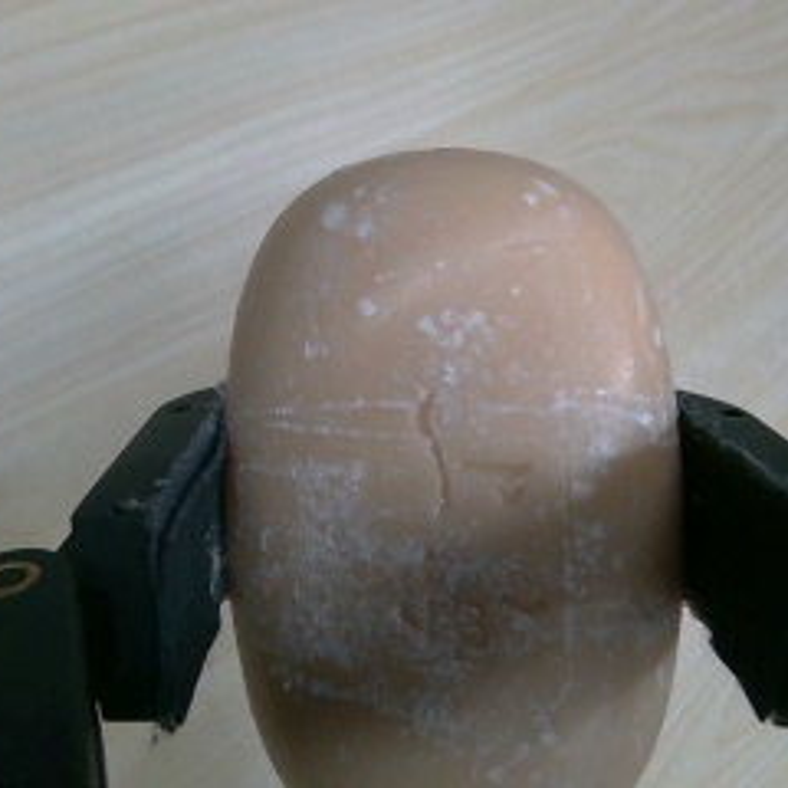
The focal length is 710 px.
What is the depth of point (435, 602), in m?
0.079
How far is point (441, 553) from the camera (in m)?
0.078
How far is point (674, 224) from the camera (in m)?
0.267
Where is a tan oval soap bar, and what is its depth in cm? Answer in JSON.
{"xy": [454, 438], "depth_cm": 7.9}
